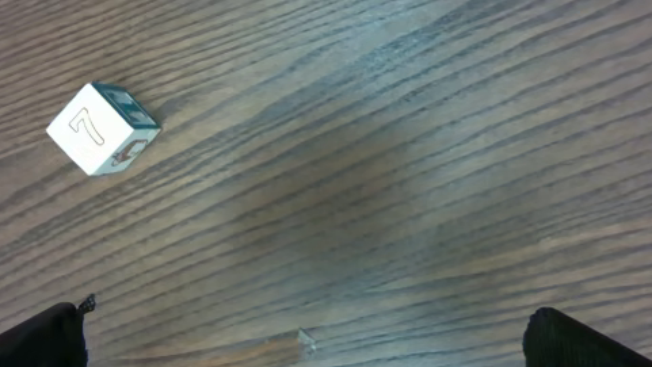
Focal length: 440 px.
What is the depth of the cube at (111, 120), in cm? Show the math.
True size ~ 3.9 cm
Opposite edges: (72, 159), (133, 99)
Size in pixels = sqrt((133 - 72)**2 + (159 - 99)**2) = 86 px
Depth = focal length * true size / size in pixels = 440 * 3.9 / 86 = 20.0 cm
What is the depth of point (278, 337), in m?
0.223
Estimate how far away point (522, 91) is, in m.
0.200
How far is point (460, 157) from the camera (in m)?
0.206
